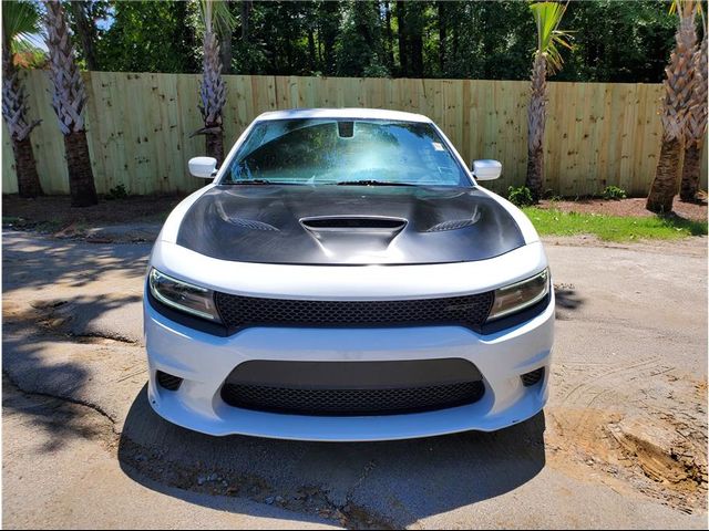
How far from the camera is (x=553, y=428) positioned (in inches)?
109

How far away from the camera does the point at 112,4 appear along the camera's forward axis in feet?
47.2

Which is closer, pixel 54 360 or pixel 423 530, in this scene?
pixel 423 530

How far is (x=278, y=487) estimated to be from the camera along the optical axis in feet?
7.47

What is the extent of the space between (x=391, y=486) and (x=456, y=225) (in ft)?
4.13

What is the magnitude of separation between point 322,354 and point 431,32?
20.4 metres

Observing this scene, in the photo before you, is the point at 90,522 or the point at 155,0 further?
the point at 155,0

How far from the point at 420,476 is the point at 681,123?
325 inches

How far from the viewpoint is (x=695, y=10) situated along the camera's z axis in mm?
7742

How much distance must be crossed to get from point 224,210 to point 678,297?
4434mm

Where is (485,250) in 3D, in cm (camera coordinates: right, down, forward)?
(60, -7, 243)

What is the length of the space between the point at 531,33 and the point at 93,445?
55.7ft

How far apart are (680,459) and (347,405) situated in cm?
166

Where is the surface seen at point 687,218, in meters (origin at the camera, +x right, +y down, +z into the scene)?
(5.26, -0.74, 8.38)

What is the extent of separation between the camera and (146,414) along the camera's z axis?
282 cm

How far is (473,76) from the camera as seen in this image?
15.9 meters

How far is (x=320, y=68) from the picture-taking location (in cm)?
1870

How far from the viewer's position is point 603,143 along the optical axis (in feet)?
35.8

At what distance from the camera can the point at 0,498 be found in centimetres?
218

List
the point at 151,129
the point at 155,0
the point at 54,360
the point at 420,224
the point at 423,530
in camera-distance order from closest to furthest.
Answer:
the point at 423,530 < the point at 420,224 < the point at 54,360 < the point at 151,129 < the point at 155,0

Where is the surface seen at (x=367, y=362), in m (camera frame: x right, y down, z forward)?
(0.05, 0.39, 2.13)

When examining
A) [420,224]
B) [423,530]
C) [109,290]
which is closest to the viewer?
[423,530]

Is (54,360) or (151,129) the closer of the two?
(54,360)
